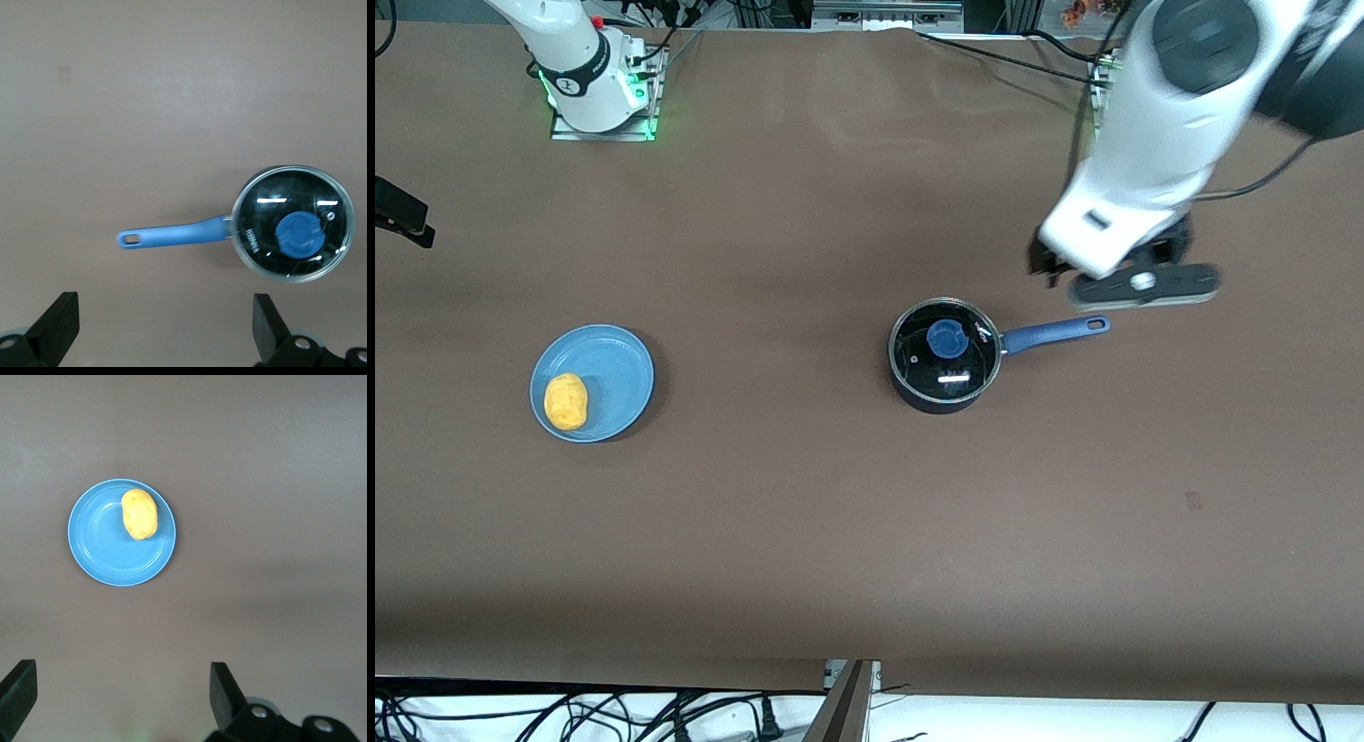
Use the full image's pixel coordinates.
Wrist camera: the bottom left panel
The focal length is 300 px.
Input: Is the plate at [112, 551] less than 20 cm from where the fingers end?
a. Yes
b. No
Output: b.
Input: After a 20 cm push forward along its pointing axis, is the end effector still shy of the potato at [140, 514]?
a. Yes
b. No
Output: a.
